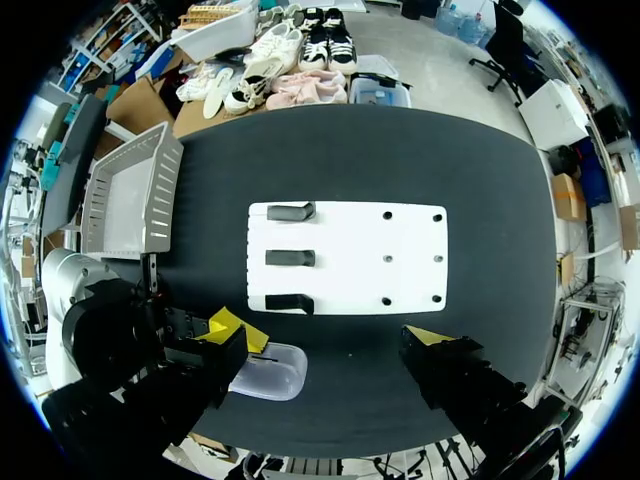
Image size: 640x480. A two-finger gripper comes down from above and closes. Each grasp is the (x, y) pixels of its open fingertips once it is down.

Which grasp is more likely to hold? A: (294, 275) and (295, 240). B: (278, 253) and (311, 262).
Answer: A

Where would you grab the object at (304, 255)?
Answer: [[292, 243], [292, 271]]

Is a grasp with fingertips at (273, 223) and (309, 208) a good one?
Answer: No

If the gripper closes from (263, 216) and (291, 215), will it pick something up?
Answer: No

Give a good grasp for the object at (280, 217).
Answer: [[293, 201], [294, 230]]

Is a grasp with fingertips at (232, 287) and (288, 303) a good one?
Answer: No

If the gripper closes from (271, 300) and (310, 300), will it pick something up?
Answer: No

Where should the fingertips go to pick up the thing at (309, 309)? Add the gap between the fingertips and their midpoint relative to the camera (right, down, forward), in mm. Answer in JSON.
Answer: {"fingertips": [[291, 285], [291, 314]], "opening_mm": 41, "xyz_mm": [-45, 68, 283]}

